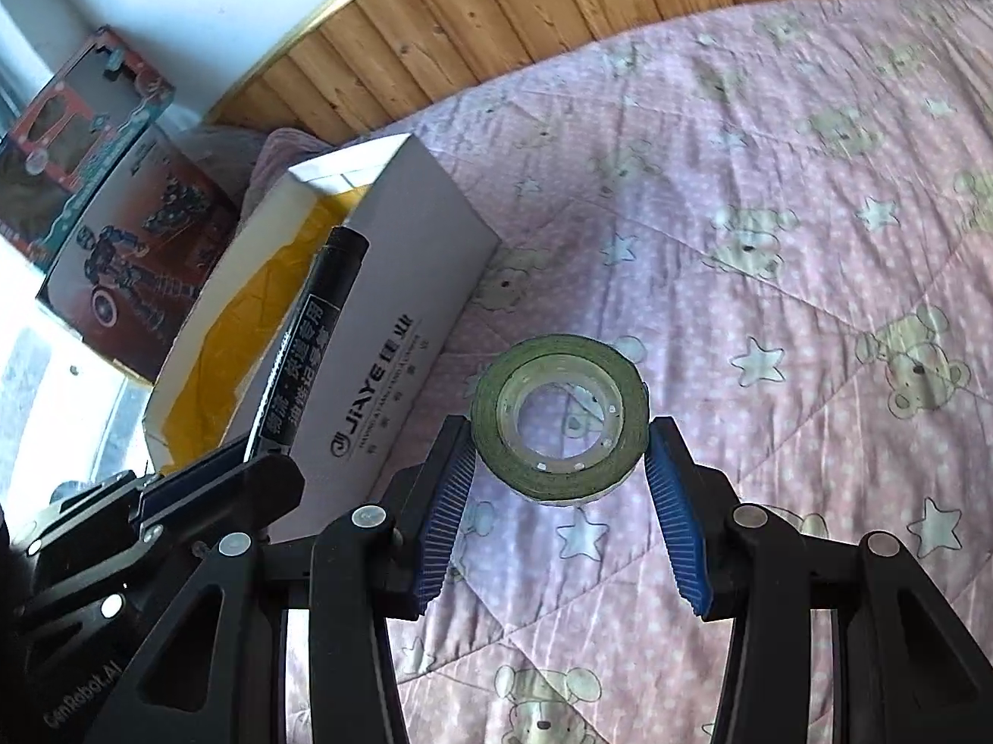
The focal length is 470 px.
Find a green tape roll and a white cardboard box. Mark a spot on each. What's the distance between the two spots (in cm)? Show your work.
Green tape roll: pixel (556, 359), depth: about 12.9 cm
White cardboard box: pixel (430, 246), depth: about 31.4 cm
Difference in the image plane: about 10.5 cm
Depth difference = 31.4 - 12.9 = 18.5 cm
Total distance = sqrt(difference in the image plane^2 + depth difference^2) = sqrt(10.5^2 + 18.5^2) = 21.3 cm
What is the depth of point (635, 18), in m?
0.478
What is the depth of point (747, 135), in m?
0.317
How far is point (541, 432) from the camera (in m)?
0.261
